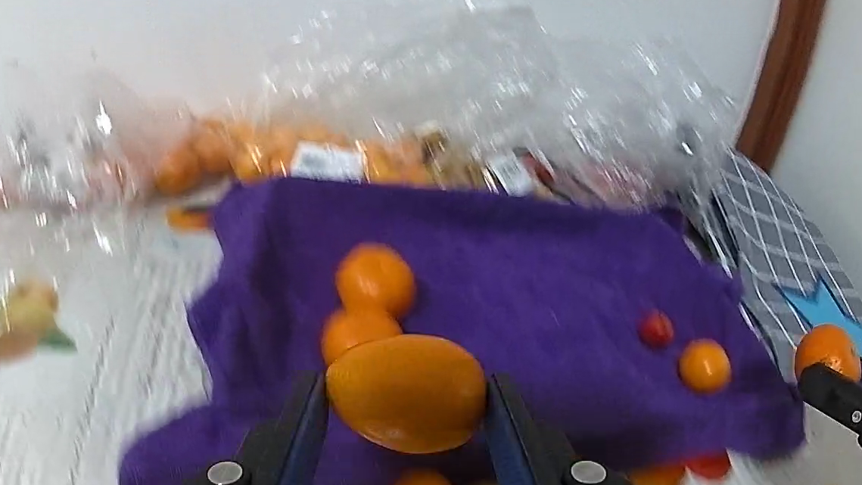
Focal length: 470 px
1. Rotate the picture 270 degrees clockwise. Does the tiny red fruit at 654,329 end up above or below the oval orange at 410,394?
(A) above (B) below
A
2. Measured horizontally, which is nearer the right border of the photo: the oval orange at 410,394 or the tiny red fruit at 654,329?
(A) the tiny red fruit (B) the oval orange
A
3. With +z pointing forward from the camera, does the tiny red fruit at 654,329 have the lesser z coordinate compared with the oval orange at 410,394?
(A) no (B) yes
A
4. Would the oval orange at 410,394 need a longer hook than the tiny red fruit at 654,329 to pull it in to the camera?
(A) no (B) yes
A
